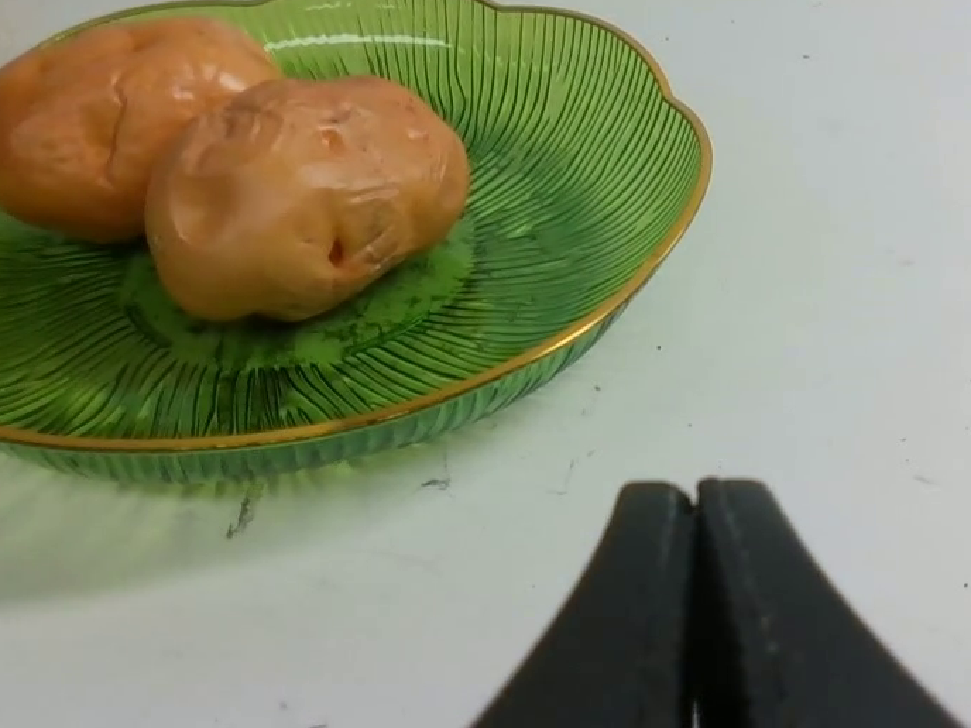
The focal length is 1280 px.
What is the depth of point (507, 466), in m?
0.325
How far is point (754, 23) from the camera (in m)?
0.536
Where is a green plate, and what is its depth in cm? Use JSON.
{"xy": [7, 325], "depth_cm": 35.6}
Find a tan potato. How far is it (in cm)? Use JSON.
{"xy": [89, 103], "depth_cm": 35.8}
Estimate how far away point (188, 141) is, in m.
0.339
